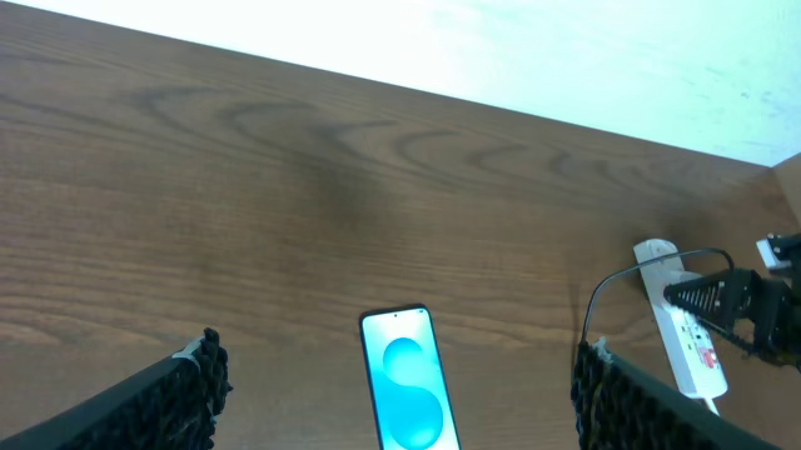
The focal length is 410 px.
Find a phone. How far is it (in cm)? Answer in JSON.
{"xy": [416, 425], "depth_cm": 37.9}
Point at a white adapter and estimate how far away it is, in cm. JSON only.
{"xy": [685, 336], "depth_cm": 51.2}
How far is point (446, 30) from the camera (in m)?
0.495
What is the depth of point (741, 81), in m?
0.597
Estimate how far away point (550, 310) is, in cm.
49.4
